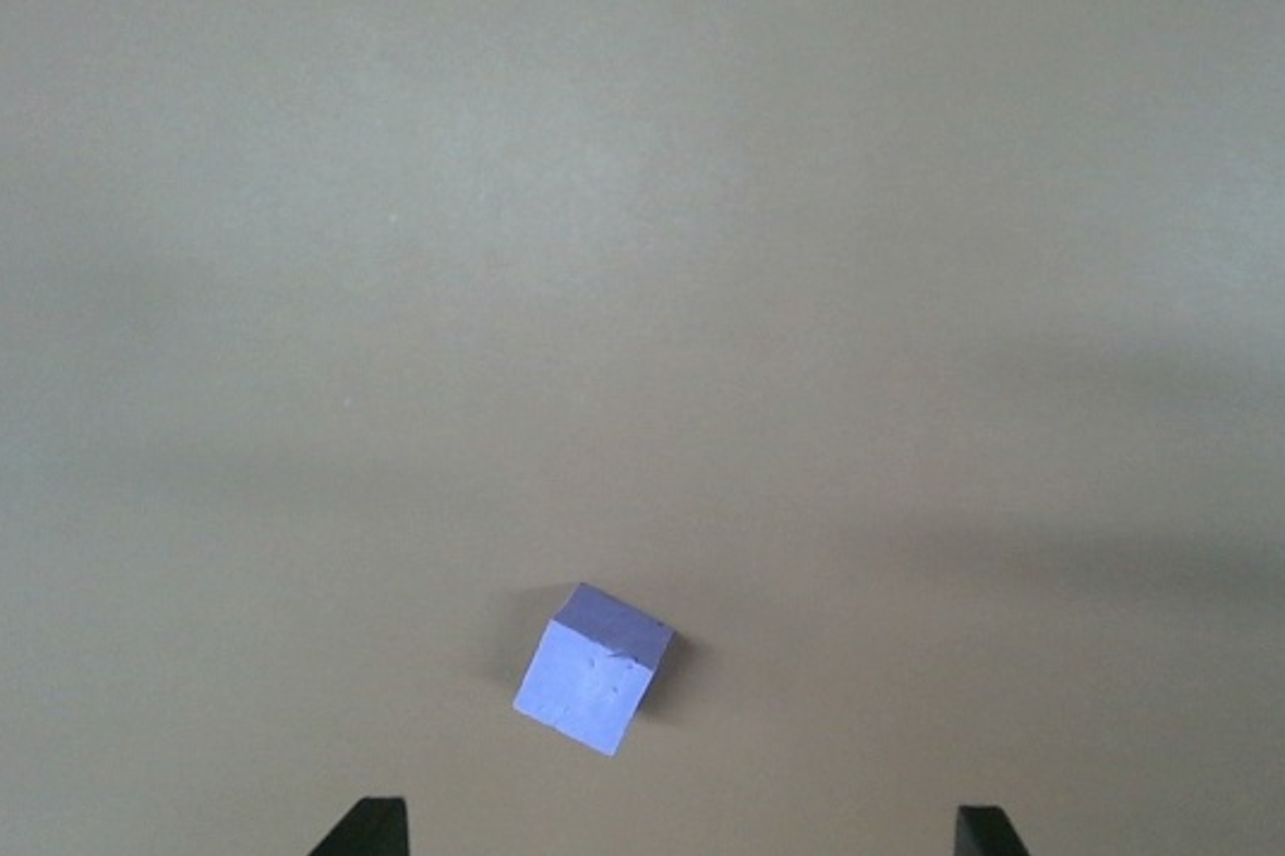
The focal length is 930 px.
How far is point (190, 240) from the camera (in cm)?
51.4
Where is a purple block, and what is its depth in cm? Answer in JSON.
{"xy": [602, 648], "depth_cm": 49.4}
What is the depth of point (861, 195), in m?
0.480
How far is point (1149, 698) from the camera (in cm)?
53.7
